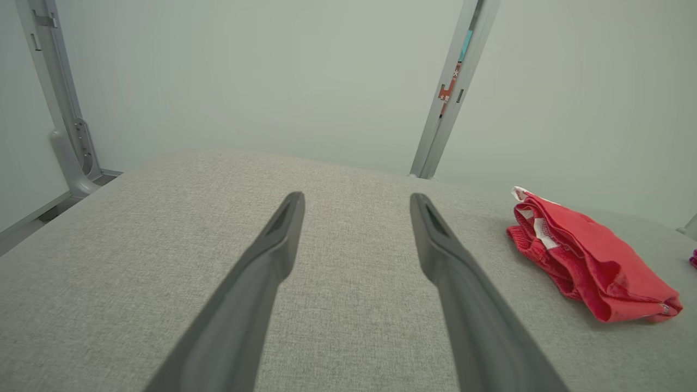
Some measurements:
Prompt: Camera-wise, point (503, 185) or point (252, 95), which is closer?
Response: point (252, 95)

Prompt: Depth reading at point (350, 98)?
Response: 70.0 centimeters

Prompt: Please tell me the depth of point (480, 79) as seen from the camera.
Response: 66.9 centimeters

